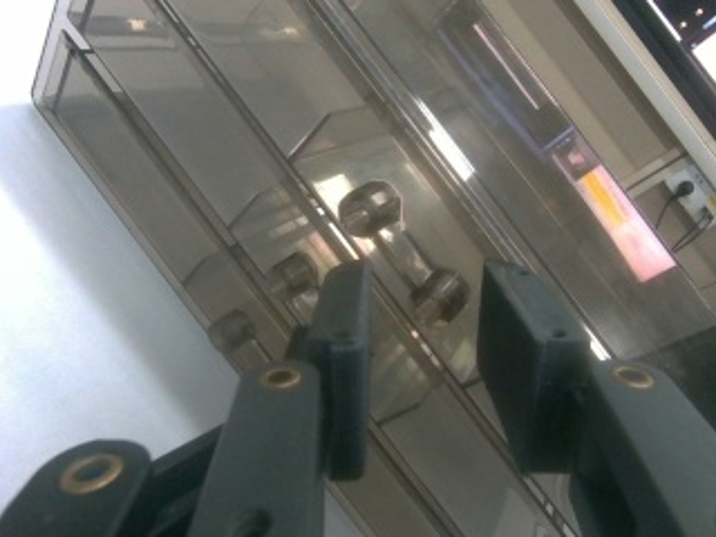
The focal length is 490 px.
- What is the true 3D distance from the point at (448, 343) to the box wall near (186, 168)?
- 9.0 centimeters
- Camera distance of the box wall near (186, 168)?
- 14.3 centimeters
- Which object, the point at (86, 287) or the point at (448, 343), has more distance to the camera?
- The point at (86, 287)
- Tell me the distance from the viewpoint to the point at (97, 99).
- 15.2 centimeters
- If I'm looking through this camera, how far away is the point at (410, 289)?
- 10.0 centimeters
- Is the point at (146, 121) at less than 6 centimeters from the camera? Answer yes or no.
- No
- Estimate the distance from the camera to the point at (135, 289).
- 16.0 centimeters
